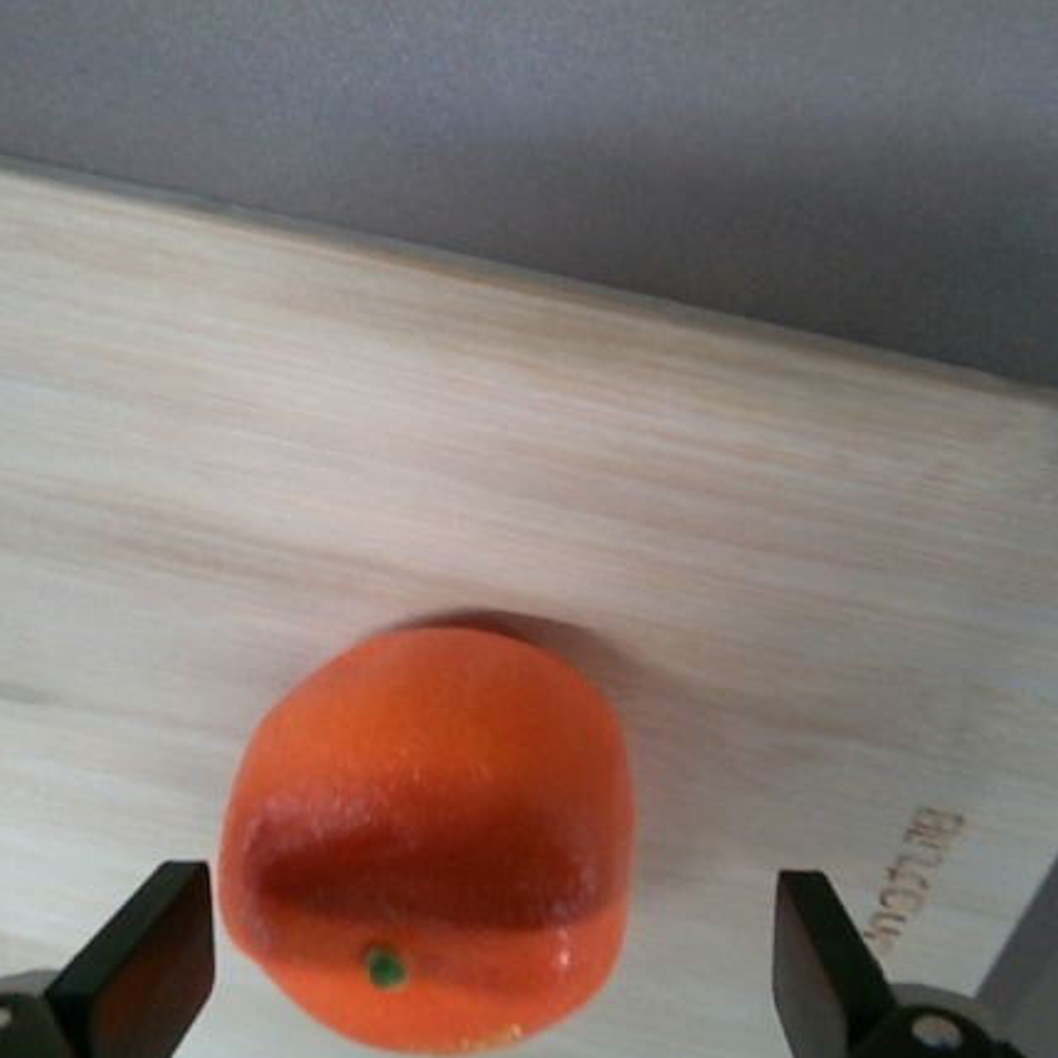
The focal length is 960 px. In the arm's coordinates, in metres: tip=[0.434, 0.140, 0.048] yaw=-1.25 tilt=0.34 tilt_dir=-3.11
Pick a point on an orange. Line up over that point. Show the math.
Orange: pixel (430, 837)
Where the gripper would land: (495, 921)
Error right in the picture ≈ -0.007 m
Error up in the picture ≈ 0.027 m
Picture right, in the arm's axes = (cos(yaw), sin(yaw)) = (cos(-1.25), sin(-1.25)) = (0.315, -0.949)
Picture up, in the arm's axes = (-sin(yaw), cos(yaw)) = (0.949, 0.315)
Move = error right × picture right + error up × picture up = -0.007 × (0.315, -0.949) + 0.027 × (0.949, 0.315) = (0.023, 0.015) m
Goal = tip + move = (0.434, 0.140) + (0.023, 0.015) = (0.457, 0.155) m
Length of the move = √(0.023² + 0.015²) = 0.027 m
Lined up already (within 0.02 m)? 0.027 ≥ 0.02, so no
